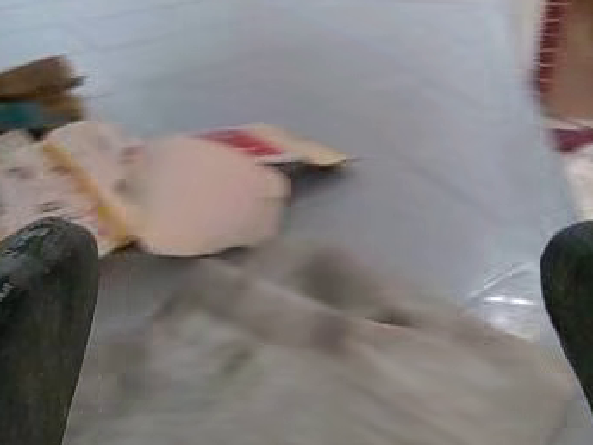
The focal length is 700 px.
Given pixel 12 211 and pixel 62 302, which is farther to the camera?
pixel 12 211

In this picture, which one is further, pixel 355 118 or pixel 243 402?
pixel 355 118

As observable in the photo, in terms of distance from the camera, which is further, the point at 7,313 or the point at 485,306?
the point at 485,306

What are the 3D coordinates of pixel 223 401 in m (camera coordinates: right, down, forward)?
(-0.021, 0.051, 0.199)

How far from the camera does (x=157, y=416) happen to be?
192 millimetres

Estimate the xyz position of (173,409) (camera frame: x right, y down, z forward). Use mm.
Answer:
(-35, 52, 195)

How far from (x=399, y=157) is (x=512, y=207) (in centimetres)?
6.4

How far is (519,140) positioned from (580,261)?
315mm

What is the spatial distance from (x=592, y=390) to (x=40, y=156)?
10.09 inches

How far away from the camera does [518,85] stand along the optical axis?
1.573 feet

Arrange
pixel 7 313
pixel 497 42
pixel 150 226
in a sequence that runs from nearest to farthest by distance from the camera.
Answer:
pixel 7 313 < pixel 150 226 < pixel 497 42

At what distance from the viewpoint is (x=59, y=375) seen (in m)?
0.08

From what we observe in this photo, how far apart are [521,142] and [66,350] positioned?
1.135 feet

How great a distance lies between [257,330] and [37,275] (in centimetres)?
15.2

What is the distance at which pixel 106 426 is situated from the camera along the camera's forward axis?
0.19 meters

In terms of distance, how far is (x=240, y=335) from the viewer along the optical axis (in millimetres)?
223

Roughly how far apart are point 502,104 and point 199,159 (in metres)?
0.23

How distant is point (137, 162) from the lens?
290 mm

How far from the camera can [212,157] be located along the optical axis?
0.30 metres

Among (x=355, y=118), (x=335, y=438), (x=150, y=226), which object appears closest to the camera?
(x=335, y=438)

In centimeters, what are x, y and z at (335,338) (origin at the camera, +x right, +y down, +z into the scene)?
(1.2, 3.7, 22.6)

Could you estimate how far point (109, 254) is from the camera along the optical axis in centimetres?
25.9

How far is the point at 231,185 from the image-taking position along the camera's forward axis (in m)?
0.30
